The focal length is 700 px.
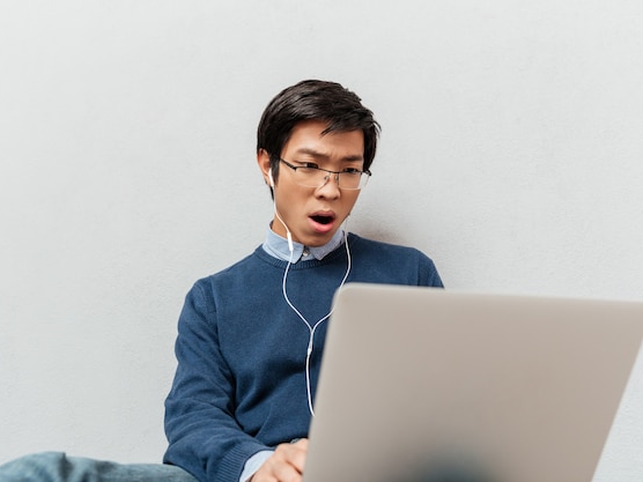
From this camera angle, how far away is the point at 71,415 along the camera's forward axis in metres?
1.67

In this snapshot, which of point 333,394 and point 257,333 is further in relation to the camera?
point 257,333

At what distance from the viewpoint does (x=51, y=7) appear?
1615 mm

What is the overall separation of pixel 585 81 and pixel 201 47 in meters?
0.85

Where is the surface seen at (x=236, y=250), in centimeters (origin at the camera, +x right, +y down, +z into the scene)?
(-20, 2, 163)

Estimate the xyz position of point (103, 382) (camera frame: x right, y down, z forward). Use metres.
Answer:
(-0.52, 0.33, 1.66)

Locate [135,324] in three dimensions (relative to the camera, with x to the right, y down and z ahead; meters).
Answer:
(-0.44, 0.20, 1.65)

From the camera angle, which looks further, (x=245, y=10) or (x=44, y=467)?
(x=245, y=10)

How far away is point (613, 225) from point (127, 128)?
111cm

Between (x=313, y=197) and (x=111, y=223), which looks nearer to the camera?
(x=313, y=197)

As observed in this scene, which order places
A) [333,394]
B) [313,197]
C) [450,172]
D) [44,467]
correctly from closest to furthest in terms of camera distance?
[333,394], [44,467], [313,197], [450,172]

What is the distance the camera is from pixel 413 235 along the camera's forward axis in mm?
1576

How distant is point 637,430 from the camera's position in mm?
1491

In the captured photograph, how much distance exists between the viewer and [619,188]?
1.47 m

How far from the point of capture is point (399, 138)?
1552 millimetres

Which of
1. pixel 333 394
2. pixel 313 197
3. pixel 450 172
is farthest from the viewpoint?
pixel 450 172

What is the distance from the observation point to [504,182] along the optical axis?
1.51 meters

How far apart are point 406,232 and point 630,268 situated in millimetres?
486

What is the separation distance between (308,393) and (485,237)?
54cm

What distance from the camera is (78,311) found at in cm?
165

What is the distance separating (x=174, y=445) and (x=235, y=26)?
92 centimetres

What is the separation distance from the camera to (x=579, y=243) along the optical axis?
4.90 ft

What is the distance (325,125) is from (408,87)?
32 cm
